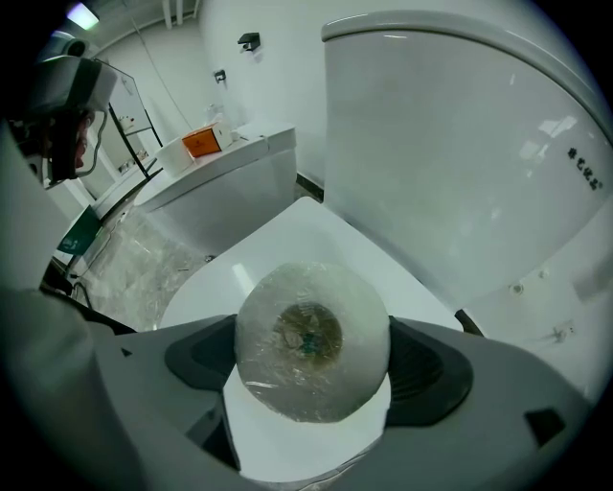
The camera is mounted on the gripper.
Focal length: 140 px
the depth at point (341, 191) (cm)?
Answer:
about 26 centimeters
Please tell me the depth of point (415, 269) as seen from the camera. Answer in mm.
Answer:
about 210 millimeters
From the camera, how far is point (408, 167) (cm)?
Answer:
about 14 centimeters
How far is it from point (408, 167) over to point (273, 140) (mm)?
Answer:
about 462 millimeters
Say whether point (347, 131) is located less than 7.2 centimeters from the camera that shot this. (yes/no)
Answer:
no
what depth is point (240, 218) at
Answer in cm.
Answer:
about 58 centimeters
